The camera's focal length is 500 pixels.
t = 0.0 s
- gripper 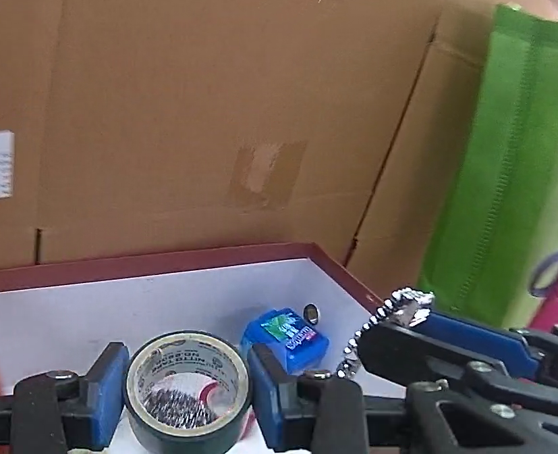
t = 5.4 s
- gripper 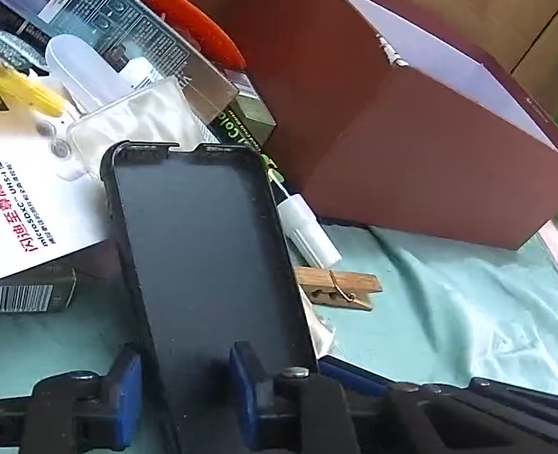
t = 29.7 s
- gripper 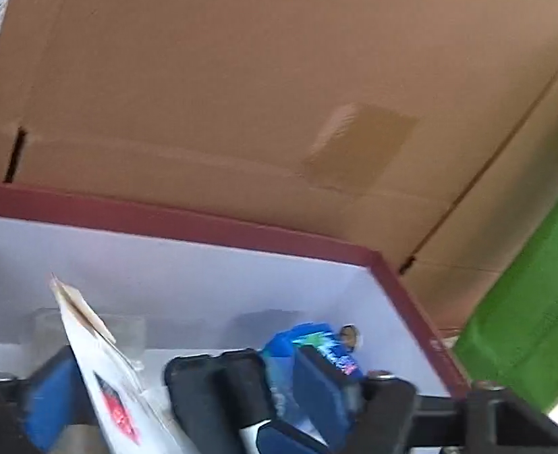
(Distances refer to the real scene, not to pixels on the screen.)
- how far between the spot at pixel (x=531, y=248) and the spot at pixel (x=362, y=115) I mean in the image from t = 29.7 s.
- approximately 0.229 metres
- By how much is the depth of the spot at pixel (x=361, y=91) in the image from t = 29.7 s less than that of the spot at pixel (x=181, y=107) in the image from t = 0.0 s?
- 0.050 metres
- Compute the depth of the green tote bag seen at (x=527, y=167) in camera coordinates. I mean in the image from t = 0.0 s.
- approximately 0.424 metres
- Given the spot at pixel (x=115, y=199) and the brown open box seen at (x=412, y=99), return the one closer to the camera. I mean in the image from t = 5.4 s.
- the spot at pixel (x=115, y=199)
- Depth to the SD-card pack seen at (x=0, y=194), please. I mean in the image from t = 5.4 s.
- approximately 0.121 metres
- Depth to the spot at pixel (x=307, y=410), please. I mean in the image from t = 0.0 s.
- approximately 0.099 metres
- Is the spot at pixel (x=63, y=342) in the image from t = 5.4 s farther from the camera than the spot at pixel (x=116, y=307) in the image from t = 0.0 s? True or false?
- false
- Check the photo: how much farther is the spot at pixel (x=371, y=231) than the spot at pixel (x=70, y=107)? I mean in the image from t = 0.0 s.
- approximately 0.281 metres
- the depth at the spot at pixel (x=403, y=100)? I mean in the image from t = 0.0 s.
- approximately 0.437 metres
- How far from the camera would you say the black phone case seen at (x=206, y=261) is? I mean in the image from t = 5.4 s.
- approximately 0.153 metres
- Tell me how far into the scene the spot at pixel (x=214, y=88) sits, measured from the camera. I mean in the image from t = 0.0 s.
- approximately 0.296 metres
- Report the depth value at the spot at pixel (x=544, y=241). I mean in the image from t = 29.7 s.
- approximately 0.374 metres
